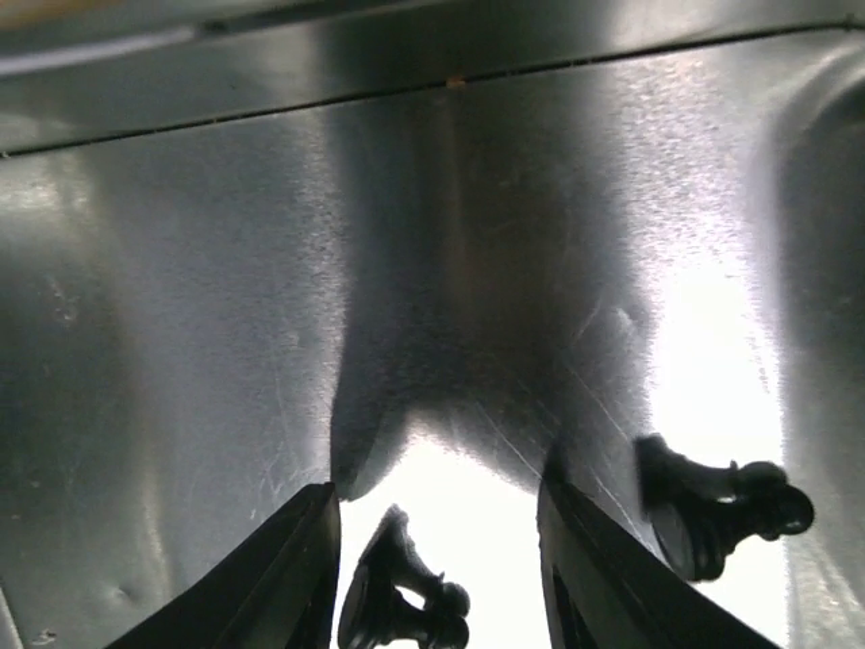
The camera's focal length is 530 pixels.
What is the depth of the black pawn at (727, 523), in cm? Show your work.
Real size ≈ 2.6 cm
Opposite edges: (664, 552), (801, 490)
Apparent size = sqrt((801 - 664)^2 + (552 - 490)^2) = 150 px
Depth = focal length * real size / apparent size = 530 * 2.6 / 150 = 9.2 cm
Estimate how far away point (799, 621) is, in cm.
10.0
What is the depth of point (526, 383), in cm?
9.4
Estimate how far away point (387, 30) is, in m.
0.08
